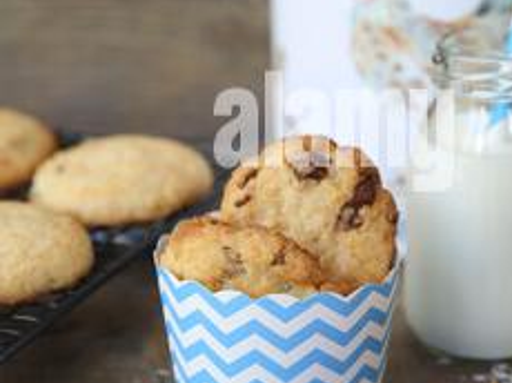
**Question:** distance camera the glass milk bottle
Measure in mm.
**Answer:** 812

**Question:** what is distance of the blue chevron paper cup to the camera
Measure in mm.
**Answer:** 746

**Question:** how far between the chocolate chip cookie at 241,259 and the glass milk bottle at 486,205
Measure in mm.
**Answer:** 116

